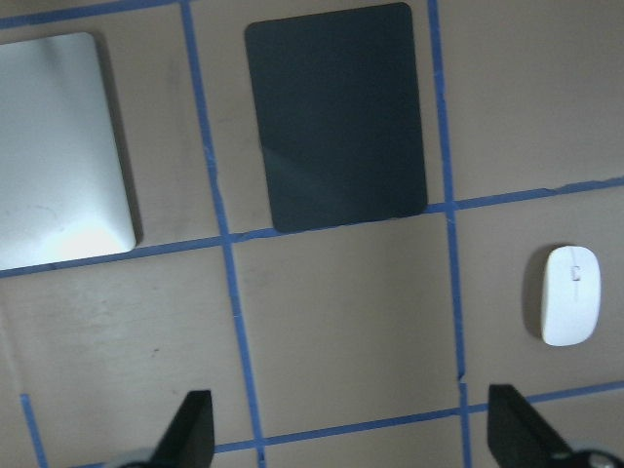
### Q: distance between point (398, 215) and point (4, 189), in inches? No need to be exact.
16 in

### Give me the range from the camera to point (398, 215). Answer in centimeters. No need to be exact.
48 cm

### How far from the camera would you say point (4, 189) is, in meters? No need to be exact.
0.45 m

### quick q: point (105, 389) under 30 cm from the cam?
No

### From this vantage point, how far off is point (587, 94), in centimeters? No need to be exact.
46 cm

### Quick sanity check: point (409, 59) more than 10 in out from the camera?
Yes

